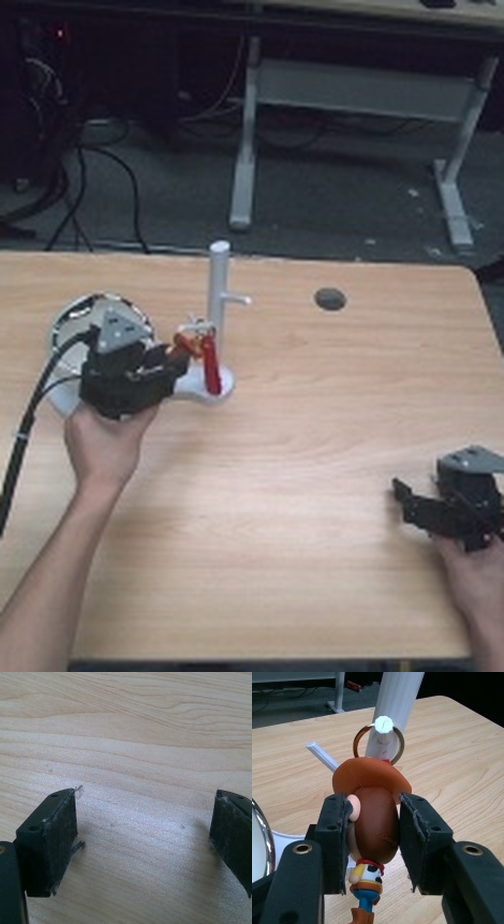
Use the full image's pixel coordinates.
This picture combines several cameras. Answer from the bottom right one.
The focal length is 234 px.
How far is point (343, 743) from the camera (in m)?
0.367
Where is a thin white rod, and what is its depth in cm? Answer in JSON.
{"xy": [324, 758], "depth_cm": 16.6}
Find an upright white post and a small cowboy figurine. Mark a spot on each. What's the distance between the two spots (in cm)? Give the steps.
Upright white post: at (399, 695), depth ≈ 11.6 cm
Small cowboy figurine: at (372, 826), depth ≈ 9.7 cm
Difference across the image ≈ 6.6 cm
Depth difference = 11.6 - 9.7 = 1.9 cm
Straight-line distance = √(difference across the image² + depth difference²) = √(6.6² + 1.9²) = 6.9 cm
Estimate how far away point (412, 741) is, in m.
0.397
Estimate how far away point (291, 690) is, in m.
1.981
